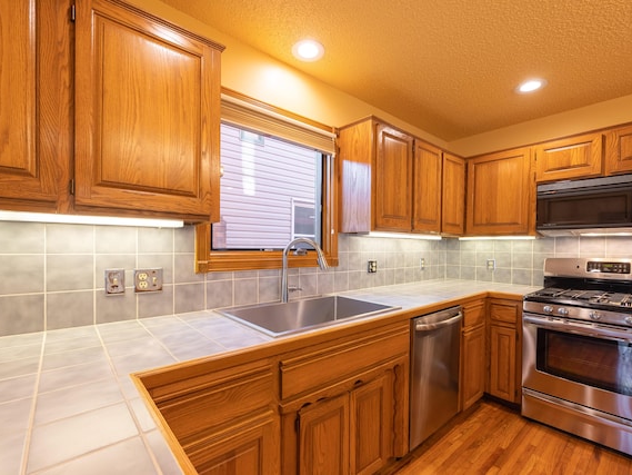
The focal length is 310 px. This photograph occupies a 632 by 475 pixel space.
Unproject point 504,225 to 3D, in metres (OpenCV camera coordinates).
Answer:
(1.60, -0.10, 2.62)

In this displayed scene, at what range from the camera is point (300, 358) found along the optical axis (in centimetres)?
119

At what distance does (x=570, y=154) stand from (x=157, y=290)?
2.91 metres

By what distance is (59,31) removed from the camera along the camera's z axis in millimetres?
954

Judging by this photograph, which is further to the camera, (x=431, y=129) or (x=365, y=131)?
(x=431, y=129)

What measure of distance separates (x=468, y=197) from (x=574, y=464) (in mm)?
1992

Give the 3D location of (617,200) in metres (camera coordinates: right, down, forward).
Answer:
(2.03, -0.25, 2.10)

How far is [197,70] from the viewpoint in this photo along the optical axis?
4.09 feet

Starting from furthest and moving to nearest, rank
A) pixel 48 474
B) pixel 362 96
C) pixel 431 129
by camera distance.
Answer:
1. pixel 431 129
2. pixel 362 96
3. pixel 48 474

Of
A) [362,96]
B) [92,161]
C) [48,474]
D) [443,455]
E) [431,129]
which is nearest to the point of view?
[48,474]

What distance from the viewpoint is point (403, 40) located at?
67.1 inches

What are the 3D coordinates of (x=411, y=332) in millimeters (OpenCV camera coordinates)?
(530, 526, 1715)

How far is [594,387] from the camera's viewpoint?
6.21 ft

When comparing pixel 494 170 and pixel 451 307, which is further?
pixel 494 170

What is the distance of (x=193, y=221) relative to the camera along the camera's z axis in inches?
52.7

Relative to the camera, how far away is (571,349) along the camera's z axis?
1.99m

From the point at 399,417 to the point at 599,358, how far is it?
1.33 m

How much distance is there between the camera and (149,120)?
1.12m

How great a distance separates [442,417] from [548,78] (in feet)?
7.58

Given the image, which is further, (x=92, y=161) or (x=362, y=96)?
(x=362, y=96)

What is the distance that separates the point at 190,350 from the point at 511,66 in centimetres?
236

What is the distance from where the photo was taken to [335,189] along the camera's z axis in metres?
2.20

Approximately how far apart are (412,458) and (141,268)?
1807mm
